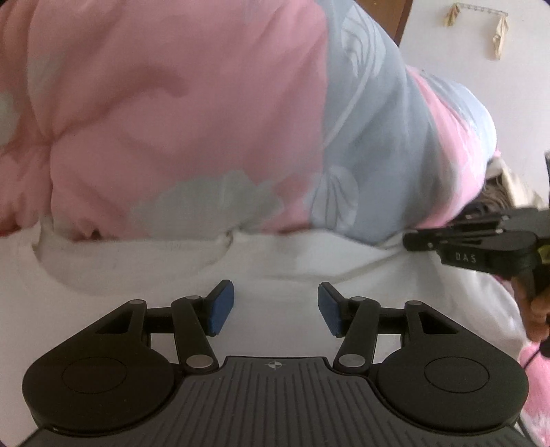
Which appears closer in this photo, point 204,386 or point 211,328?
point 204,386

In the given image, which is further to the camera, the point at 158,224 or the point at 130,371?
the point at 158,224

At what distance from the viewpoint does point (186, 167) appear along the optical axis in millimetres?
142

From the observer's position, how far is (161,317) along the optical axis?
0.088m

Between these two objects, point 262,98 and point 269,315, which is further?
point 269,315

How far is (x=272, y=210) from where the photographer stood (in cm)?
18.7

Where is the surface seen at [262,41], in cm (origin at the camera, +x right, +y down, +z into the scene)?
(-0.7, -9.4, 10.5)

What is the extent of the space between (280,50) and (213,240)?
5.41 inches

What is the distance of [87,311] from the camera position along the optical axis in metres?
0.116

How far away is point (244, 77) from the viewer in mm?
114

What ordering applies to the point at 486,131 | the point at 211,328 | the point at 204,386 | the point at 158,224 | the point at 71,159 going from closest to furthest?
the point at 204,386 → the point at 211,328 → the point at 71,159 → the point at 158,224 → the point at 486,131

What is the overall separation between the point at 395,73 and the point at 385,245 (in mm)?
157

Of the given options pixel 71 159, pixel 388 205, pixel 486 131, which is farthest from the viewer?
pixel 486 131

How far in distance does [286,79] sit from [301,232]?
0.392 ft

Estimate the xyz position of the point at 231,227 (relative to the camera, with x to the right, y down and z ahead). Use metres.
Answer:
(-0.033, 0.000, 0.186)

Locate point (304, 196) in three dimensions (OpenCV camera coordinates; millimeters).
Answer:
(20, -24, 195)

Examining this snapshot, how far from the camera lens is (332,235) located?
0.216 meters

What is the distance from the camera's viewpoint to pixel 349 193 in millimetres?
205

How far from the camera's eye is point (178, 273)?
6.42 inches

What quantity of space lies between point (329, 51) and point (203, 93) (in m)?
0.078

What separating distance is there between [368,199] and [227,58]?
160mm

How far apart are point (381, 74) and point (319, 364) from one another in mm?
187

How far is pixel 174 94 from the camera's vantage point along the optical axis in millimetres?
114
